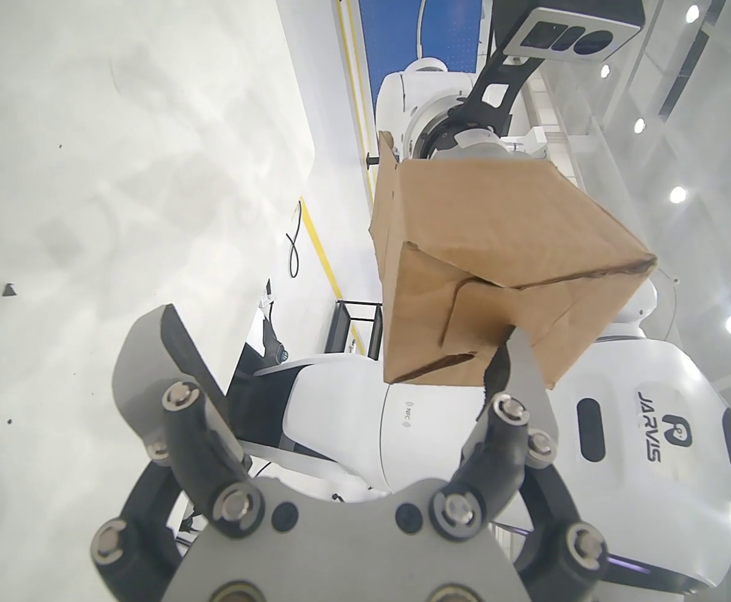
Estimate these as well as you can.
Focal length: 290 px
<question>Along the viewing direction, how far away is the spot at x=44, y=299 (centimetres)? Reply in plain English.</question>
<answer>The camera sees the spot at x=44, y=299 at a depth of 17 cm.</answer>
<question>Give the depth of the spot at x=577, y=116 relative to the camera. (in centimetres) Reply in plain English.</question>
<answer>The spot at x=577, y=116 has a depth from the camera of 506 cm.</answer>
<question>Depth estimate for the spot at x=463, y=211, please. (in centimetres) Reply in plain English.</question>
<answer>The depth of the spot at x=463, y=211 is 11 cm.</answer>
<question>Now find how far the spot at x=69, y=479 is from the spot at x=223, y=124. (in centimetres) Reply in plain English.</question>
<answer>The Euclidean distance from the spot at x=223, y=124 to the spot at x=69, y=479 measures 38 cm.</answer>
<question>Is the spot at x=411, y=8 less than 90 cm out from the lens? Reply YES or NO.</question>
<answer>NO</answer>
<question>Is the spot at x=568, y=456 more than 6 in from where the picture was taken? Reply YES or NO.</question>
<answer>YES</answer>
